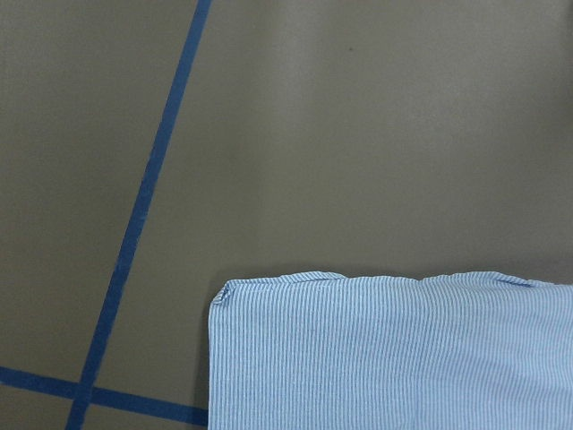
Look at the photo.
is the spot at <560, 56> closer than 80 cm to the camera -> Yes.
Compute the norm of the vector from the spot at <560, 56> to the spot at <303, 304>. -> ~31.0 cm
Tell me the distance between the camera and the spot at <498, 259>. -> 31.0 cm, roughly.
